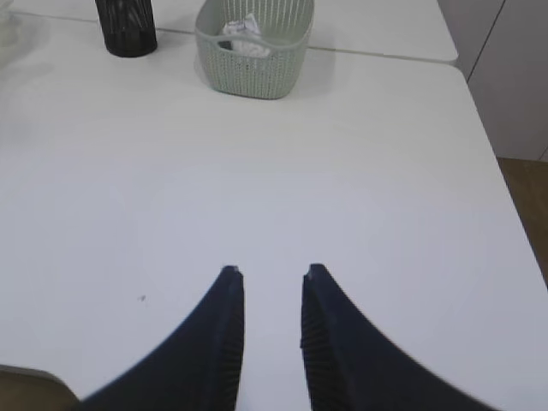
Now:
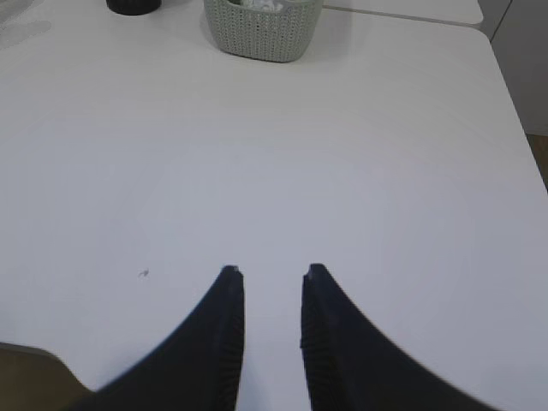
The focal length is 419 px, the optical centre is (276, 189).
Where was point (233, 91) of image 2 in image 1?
[225, 127]
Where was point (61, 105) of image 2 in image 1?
[63, 143]
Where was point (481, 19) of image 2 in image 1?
[456, 56]
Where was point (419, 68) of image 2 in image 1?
[399, 103]
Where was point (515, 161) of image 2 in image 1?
[488, 189]
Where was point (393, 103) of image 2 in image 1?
[374, 136]
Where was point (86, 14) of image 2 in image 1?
[87, 56]
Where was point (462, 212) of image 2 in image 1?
[439, 238]
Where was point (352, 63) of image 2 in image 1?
[336, 100]
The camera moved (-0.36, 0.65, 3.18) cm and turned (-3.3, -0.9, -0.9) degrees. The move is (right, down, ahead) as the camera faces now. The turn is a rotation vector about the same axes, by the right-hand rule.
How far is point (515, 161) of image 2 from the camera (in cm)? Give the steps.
Match in image 1: (488, 189)
Lens distortion: small
With the camera's turn undone = (488, 189) rotated by (3.3, 0.9, 0.9) degrees = (497, 168)
Disparity in x = 497 - 515 = -18 px
Pixels from centre = 497 - 276 = 221 px
Depth = (focal length * move right - pixels from centre * move ahead) / disparity = (419 * (-0.36) - 221 * 3.18) / (-18) = (-150.84 - 702.78) / (-18) = -853.62 / (-18) = 47.4 cm
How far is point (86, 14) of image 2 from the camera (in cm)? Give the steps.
Match in image 1: (87, 56)
Lens distortion: small
With the camera's turn undone = (87, 56) rotated by (3.3, 0.9, 0.9) degrees = (93, 27)
Disparity in y = 27 - 14 = 13 px
Pixels from centre = 27 - 189 = -162 px
Depth = (focal length * move down - pixels from centre * move ahead) / disparity = (419 * 0.65 - (-162) * 3.18) / 13 = (272.35 - (-515.16)) / 13 = 787.51 / 13 = 60.6 cm
